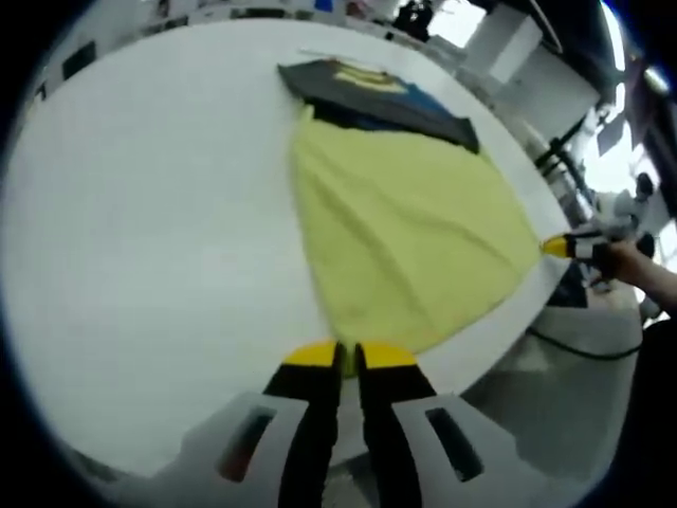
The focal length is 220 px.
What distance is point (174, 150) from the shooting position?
142 millimetres

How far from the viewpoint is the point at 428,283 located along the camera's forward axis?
6.36 inches

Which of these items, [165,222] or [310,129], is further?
[310,129]

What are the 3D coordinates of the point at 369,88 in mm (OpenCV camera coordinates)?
(37, -254, 293)

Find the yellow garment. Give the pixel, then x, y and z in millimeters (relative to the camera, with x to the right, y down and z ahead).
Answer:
(406, 233), at (48, -11, 174)

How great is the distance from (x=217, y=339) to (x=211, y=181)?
0.11m

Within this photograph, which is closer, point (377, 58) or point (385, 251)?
point (385, 251)

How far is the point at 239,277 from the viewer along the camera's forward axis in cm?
12.2

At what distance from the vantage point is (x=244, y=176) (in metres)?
0.15

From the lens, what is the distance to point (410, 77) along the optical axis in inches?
17.09

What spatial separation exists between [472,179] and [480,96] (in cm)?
348.1

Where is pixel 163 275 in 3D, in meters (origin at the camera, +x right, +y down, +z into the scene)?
(-0.113, 0.017, 0.104)

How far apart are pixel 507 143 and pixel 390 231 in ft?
2.01

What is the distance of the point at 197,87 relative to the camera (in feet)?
0.62

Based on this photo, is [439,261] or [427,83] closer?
[439,261]

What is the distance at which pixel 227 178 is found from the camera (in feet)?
0.49

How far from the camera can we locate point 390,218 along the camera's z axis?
0.17 metres

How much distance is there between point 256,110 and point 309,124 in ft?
0.22

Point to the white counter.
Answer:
(148,213)
